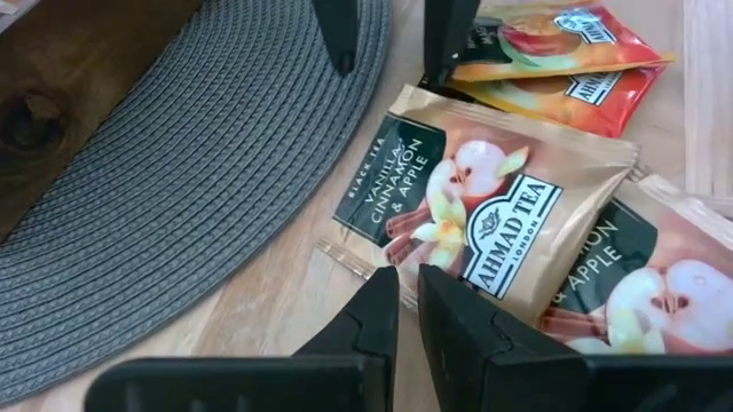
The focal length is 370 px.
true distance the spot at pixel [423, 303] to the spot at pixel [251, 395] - 6 cm
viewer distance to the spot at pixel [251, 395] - 4 cm
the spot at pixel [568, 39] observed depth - 13 cm
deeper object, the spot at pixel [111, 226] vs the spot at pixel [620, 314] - the spot at pixel [111, 226]
